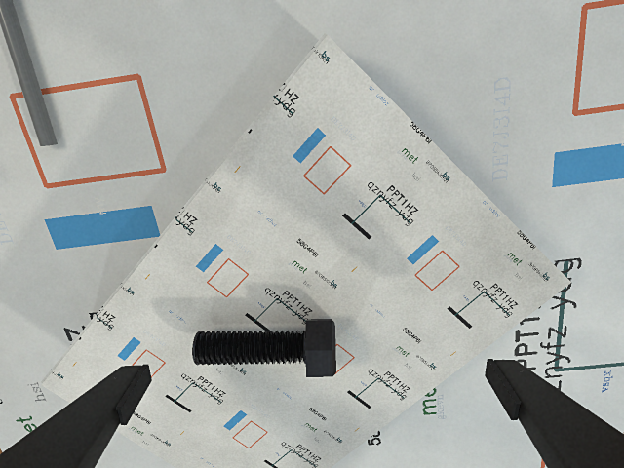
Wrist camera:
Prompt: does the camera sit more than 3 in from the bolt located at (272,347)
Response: Yes

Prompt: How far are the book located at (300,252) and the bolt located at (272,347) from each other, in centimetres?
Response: Approximately 3.4 cm.

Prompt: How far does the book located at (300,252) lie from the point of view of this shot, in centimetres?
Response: About 13.5 cm.

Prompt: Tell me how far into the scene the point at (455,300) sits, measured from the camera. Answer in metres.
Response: Around 0.141 m.

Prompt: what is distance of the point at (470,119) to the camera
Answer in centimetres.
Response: I'd say 15.1 cm.

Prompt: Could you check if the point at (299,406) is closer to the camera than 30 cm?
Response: Yes

